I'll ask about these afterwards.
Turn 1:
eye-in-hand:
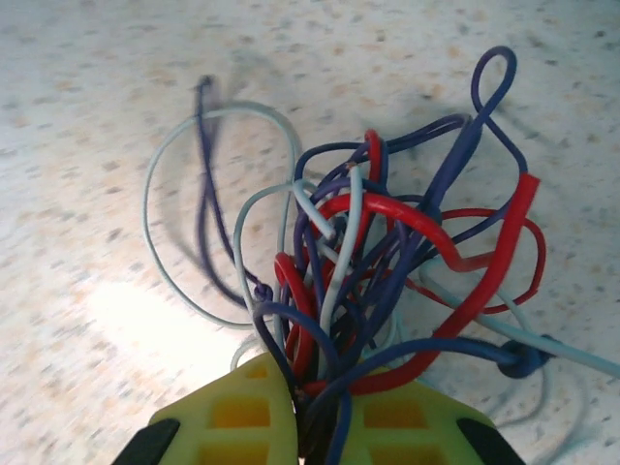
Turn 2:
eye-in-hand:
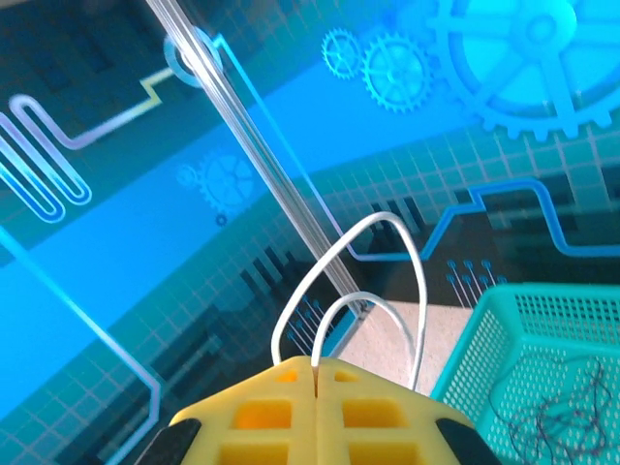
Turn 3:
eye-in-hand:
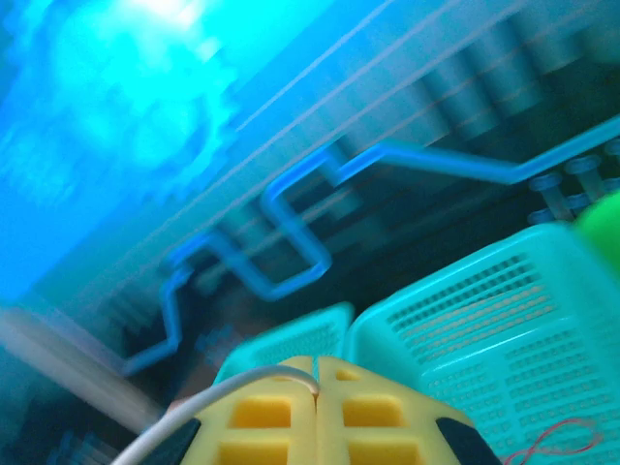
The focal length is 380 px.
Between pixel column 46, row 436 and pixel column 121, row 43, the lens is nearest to pixel column 121, row 43.
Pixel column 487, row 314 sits 16.8 inches from the camera.
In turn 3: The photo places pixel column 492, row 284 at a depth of 16.3 inches.
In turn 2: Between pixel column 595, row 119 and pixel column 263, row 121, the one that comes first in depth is pixel column 595, row 119.
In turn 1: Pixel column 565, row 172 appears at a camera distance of 4.1 inches.
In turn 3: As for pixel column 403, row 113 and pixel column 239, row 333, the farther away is pixel column 239, row 333.
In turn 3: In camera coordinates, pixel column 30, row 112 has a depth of 19.9 inches.
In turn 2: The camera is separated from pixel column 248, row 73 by 31.5 inches.
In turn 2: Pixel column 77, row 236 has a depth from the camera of 26.9 inches.
